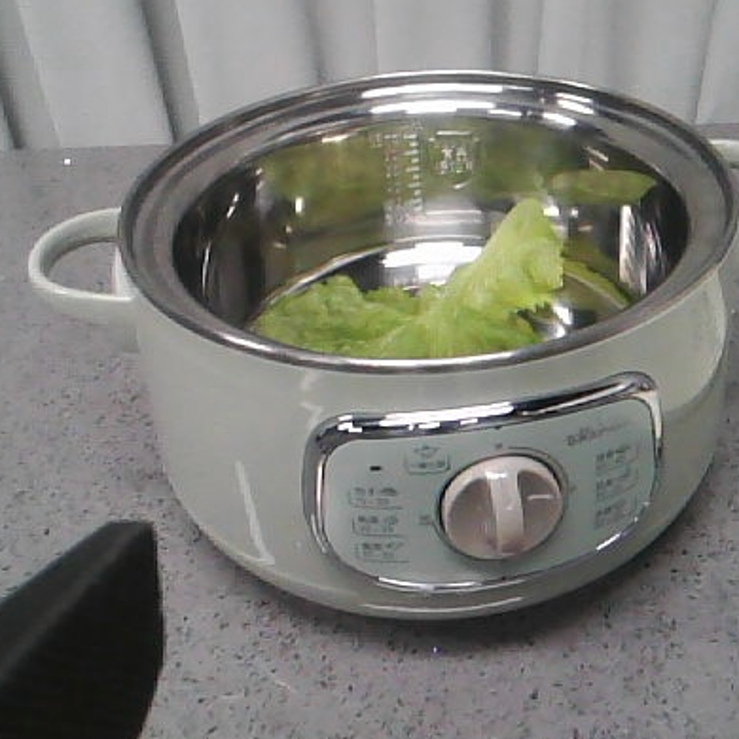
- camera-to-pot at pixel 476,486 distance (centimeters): 28.8
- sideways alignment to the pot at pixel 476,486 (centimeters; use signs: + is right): 0.6
